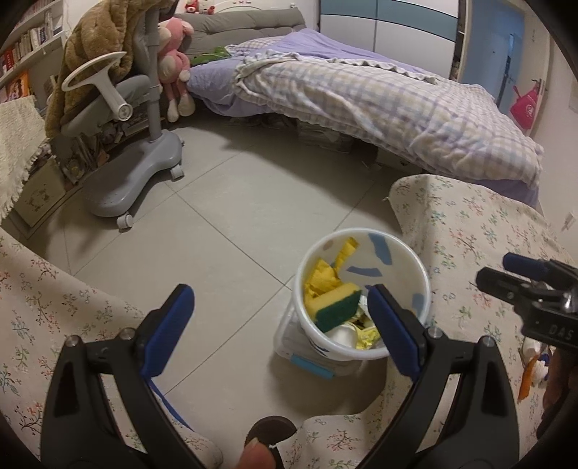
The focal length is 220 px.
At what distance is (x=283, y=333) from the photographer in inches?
14.83

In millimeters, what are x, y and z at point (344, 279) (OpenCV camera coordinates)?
(121, 100, 397)

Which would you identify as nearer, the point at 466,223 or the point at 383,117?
the point at 466,223

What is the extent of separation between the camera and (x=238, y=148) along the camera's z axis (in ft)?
3.346

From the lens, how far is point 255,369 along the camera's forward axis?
1.430 ft

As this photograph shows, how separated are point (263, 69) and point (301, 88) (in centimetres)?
21.2

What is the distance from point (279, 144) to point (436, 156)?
73.6 cm

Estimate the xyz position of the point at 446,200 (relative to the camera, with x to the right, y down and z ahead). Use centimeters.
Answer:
(31.5, -5.1, 33.3)

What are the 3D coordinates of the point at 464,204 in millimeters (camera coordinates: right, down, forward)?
(355, -43, 319)

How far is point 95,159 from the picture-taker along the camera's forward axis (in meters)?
0.970

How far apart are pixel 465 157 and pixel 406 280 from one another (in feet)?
1.324

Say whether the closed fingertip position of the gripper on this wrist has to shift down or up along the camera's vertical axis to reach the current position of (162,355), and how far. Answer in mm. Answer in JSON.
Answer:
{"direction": "down", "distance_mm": 17}

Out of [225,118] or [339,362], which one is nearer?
[339,362]

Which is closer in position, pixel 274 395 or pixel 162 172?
pixel 274 395

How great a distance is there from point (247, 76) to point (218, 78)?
25.6 centimetres

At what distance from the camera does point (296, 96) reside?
0.678 meters

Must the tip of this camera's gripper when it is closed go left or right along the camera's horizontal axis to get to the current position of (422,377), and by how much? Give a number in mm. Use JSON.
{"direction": "right", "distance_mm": 46}

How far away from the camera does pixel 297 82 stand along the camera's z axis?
660 millimetres

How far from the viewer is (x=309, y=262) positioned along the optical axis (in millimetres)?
292

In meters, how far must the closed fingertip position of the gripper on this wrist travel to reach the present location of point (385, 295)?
0.062

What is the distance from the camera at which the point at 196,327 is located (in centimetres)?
49.9

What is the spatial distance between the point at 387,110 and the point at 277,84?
16.61 inches

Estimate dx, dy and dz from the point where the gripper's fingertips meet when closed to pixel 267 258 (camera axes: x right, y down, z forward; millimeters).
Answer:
(-35, 57, 499)

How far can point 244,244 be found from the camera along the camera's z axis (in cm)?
66.2

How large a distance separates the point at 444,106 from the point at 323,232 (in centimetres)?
55.1

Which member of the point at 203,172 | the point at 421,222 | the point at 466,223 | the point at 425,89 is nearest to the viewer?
the point at 466,223

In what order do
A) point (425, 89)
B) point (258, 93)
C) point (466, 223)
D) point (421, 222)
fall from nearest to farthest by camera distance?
point (466, 223)
point (421, 222)
point (425, 89)
point (258, 93)
